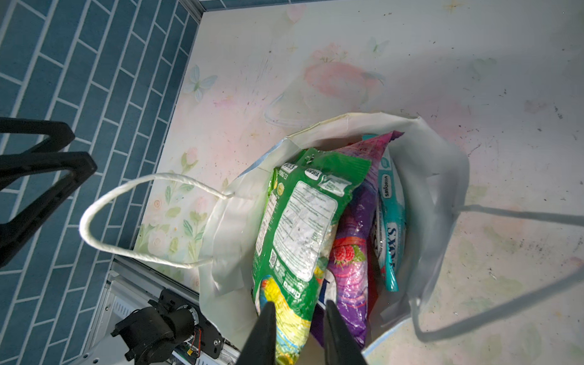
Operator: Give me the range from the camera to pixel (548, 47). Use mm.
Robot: Looks like 354 mm.
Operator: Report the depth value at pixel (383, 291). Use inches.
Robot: 6.8 in from the camera.
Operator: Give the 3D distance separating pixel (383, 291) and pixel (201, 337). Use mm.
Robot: They're about 457 mm apart.
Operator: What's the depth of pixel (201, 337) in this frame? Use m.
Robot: Around 0.454 m.
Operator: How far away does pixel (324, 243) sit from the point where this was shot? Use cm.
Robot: About 14.1 cm from the camera.
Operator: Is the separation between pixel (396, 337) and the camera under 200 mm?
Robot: No
